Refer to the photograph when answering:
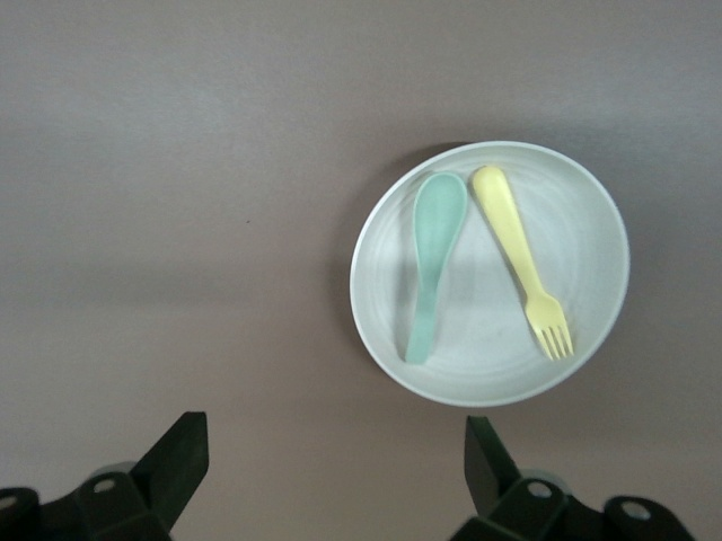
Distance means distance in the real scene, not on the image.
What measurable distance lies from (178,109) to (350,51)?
12.2 cm

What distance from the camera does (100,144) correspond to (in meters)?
0.300

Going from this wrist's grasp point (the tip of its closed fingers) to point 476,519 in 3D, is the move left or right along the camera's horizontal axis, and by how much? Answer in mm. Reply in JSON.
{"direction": "right", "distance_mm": 34}

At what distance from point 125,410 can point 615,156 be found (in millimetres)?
435

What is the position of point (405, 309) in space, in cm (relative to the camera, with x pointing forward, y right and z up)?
(34.0, 3.2, -2.6)

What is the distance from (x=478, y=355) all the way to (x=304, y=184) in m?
0.193

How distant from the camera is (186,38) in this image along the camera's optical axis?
28.1 cm

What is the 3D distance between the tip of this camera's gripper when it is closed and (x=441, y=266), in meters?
0.181

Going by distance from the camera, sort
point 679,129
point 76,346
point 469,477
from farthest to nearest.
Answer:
point 76,346, point 679,129, point 469,477

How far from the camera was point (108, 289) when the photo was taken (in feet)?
1.093

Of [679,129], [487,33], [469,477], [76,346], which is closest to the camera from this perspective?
[469,477]

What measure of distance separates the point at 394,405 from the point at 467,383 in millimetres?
65

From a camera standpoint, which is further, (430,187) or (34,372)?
(34,372)

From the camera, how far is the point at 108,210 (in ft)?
1.032

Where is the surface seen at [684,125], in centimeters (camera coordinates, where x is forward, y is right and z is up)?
(30.5, 22.5, 10.5)

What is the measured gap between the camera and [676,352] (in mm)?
361

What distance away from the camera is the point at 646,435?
386 mm

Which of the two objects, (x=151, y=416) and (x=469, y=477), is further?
(x=151, y=416)

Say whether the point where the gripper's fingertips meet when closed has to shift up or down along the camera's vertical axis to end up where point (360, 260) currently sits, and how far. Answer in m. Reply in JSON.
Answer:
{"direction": "up", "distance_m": 0.073}

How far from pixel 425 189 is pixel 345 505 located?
297 millimetres

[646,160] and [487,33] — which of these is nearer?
[487,33]

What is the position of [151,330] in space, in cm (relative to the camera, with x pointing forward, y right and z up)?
(34.5, -16.9, -4.4)

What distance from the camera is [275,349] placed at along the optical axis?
35.2cm

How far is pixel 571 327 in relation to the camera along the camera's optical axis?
0.342 meters

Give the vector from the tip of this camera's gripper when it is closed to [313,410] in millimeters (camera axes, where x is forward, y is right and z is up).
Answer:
(207, -33, -53)

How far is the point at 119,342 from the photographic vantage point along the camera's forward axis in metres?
0.347

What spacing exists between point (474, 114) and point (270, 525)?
15.71 inches
